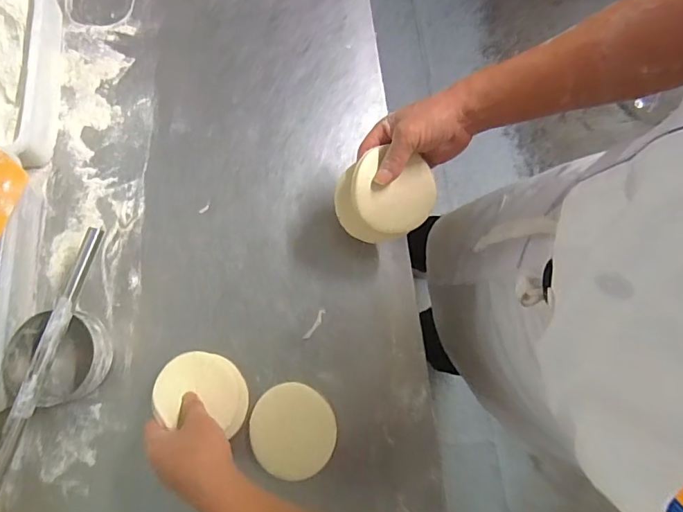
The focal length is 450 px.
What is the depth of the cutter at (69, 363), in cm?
55.5
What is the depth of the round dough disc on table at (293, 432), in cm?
53.9
